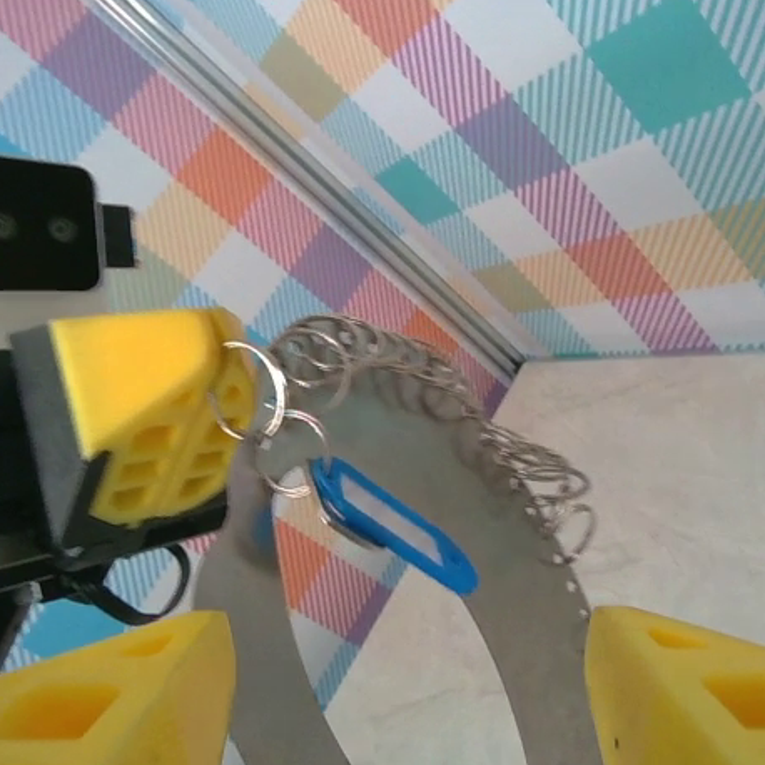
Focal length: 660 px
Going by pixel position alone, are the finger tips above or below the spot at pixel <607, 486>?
In the shot, the finger tips are below the spot at pixel <607, 486>.
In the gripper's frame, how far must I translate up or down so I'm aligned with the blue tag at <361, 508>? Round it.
Move 3 centimetres down.
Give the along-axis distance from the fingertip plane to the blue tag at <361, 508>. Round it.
8 centimetres more.
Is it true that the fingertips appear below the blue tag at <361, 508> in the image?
Yes.
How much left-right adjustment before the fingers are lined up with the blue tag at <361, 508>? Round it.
Something like 1 centimetre to the left.
